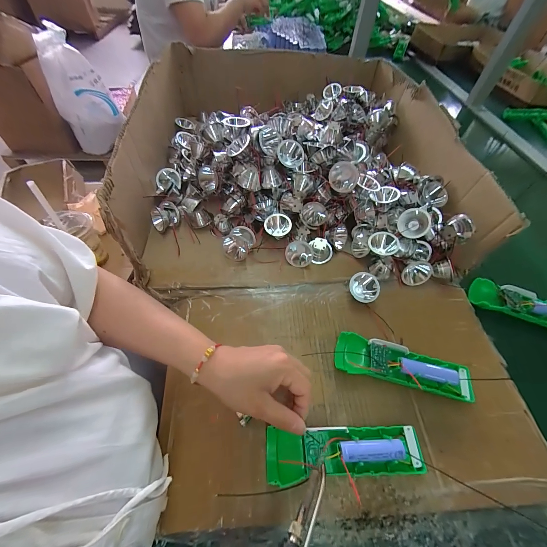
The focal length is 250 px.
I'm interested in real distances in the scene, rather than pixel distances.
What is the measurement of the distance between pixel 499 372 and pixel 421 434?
13.3 centimetres

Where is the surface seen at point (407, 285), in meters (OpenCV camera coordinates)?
(0.205, 0.018, 0.390)

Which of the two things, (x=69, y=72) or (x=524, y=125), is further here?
(x=69, y=72)

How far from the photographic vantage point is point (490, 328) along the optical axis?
396mm

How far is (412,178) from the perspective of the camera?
426mm

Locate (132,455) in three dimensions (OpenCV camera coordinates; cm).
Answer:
(-10.8, 13.9, 19.4)

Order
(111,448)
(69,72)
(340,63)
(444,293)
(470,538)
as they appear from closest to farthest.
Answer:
(111,448)
(470,538)
(444,293)
(340,63)
(69,72)

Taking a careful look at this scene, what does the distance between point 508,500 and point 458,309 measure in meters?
0.211

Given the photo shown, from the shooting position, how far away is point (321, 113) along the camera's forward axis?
513 millimetres

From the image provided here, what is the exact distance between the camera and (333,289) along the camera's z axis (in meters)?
0.390

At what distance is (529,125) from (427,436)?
809 mm

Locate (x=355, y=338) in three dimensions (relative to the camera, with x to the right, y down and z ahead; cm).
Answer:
(10.6, 8.4, 32.6)

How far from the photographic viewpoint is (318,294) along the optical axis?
1.265ft

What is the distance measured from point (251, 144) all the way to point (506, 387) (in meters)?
0.472

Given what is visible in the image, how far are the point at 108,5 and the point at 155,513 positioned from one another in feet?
6.919

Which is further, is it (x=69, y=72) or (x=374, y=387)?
(x=69, y=72)

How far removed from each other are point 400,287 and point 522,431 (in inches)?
8.05

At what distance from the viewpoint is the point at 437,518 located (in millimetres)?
248

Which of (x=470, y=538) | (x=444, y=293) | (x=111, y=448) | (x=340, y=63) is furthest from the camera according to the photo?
(x=340, y=63)

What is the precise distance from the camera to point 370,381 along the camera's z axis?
318 millimetres

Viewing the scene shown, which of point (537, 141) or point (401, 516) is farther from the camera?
point (537, 141)

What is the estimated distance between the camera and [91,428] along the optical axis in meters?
0.175

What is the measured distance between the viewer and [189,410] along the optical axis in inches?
11.85
